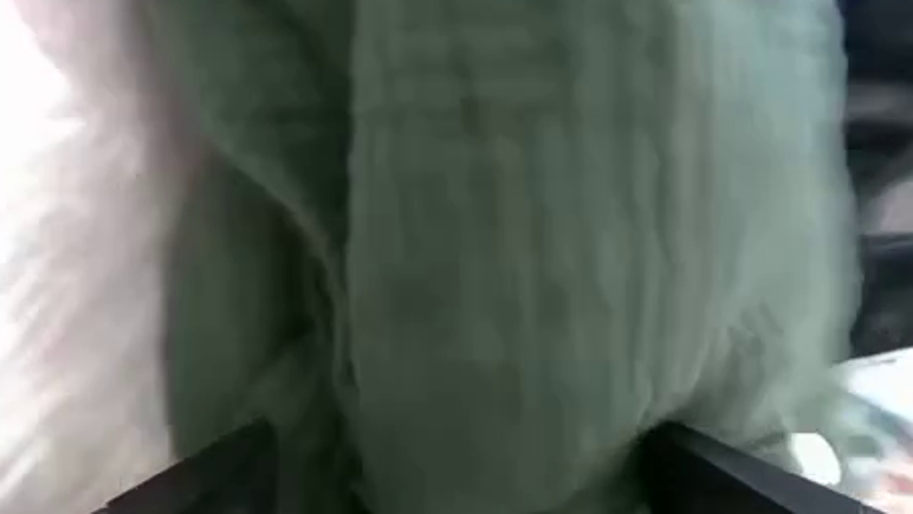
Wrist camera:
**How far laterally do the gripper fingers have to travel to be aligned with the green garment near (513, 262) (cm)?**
Right by 0.6 centimeters

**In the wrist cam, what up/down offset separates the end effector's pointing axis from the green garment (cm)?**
Up by 3.4 centimeters

